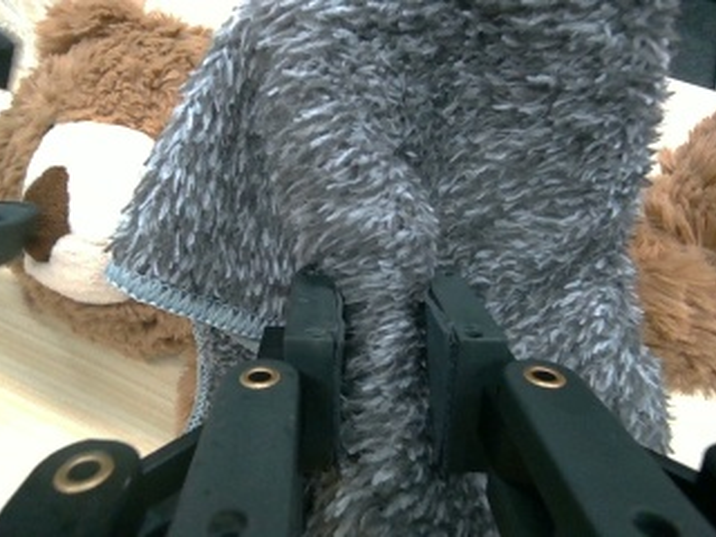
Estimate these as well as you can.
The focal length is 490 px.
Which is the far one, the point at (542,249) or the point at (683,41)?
point at (683,41)
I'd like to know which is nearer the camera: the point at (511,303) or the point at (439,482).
point at (439,482)
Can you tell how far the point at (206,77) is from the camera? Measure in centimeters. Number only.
9.1
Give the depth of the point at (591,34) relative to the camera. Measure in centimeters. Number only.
9.2
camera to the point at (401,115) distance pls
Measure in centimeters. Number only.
9.4
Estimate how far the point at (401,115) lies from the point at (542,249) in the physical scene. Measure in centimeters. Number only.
4.2
